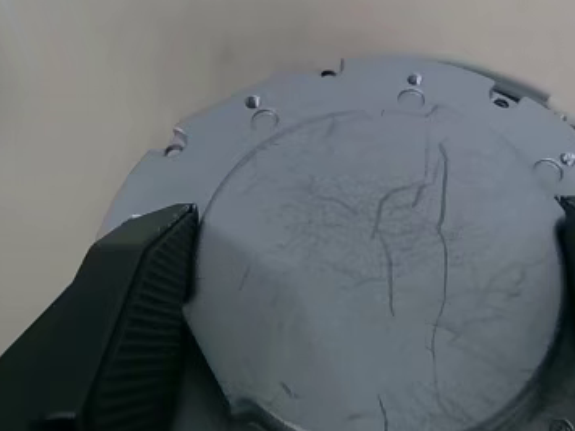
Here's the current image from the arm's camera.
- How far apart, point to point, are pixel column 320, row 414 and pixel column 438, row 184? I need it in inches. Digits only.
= 1.5
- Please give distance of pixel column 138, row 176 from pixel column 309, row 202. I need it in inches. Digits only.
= 1.2
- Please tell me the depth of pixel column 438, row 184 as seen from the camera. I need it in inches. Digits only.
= 3.9
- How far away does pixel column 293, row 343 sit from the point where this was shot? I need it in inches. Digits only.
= 3.5
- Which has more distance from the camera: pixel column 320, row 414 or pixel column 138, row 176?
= pixel column 138, row 176
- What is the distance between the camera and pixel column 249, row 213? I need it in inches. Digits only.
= 3.9
